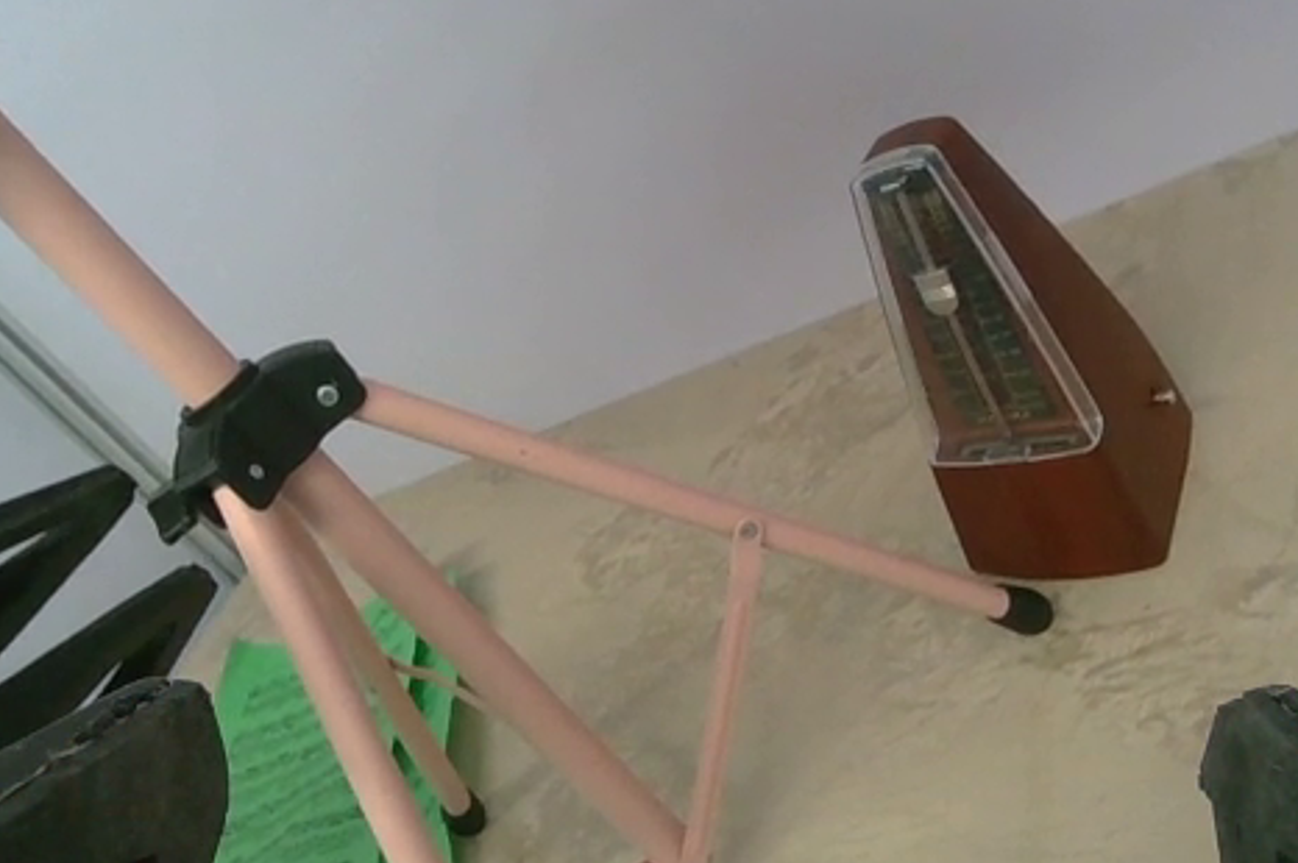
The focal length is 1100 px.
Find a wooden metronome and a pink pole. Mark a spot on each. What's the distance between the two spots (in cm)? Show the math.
Wooden metronome: at (1059, 424), depth ≈ 44.5 cm
Pink pole: at (399, 410), depth ≈ 33.1 cm
Difference across the image ≈ 23.8 cm
Depth difference = 44.5 − 33.1 = 11.4 cm
Straight-line distance = √(difference across the image² + depth difference²) = √(23.8² + 11.4²) = 26.4 cm
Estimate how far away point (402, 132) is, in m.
0.756
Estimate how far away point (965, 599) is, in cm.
44.6
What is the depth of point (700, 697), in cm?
54.9
